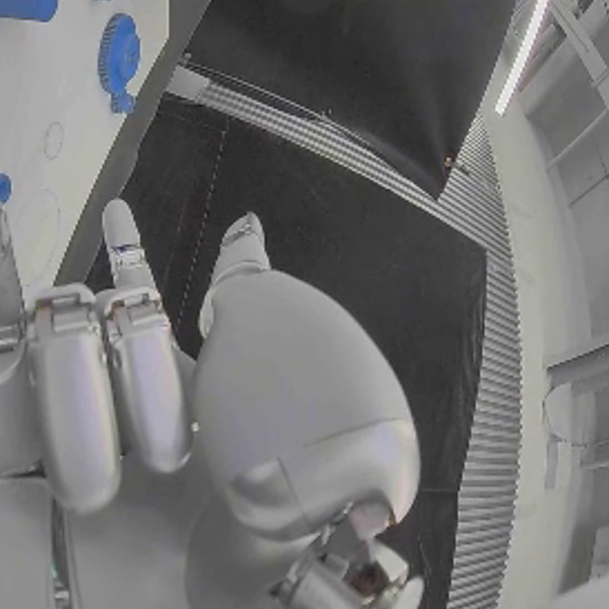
[request] distance point (436,112) and point (352,274)
Give it in cm.
[reply] 65.6
[request] Checking: how far is point (414,176) from my camera right now in cm?
[reply] 122.7
[request] I'm checking: point (378,147) further than 82 cm from the camera?
[reply] Yes.
[request] Guess how far point (436,112) is from the lens. Give it in cm.
[reply] 109.1
[request] Estimate the distance between the camera and point (290,16). Give it in cm.
[reply] 87.5
